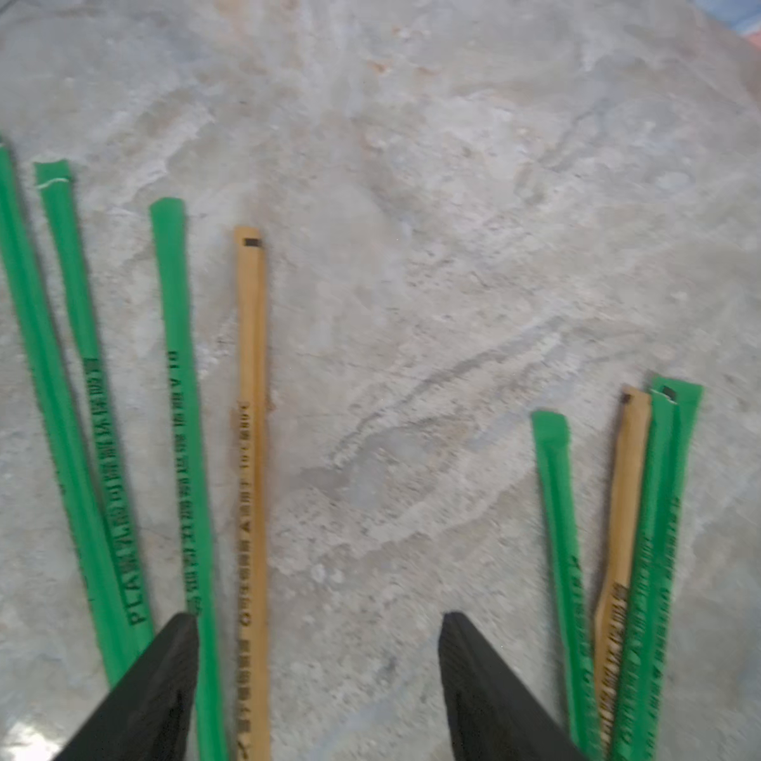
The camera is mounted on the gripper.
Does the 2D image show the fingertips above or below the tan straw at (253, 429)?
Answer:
In the 2D image, the fingertips are below the tan straw at (253, 429).
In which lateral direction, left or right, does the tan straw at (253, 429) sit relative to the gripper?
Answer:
Should be left.
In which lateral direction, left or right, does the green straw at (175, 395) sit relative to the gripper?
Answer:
Should be left.
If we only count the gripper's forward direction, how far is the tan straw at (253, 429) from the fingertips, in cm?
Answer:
7.7cm or so.
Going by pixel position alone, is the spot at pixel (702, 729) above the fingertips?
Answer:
No.
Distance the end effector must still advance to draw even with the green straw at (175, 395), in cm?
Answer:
8.3cm more.
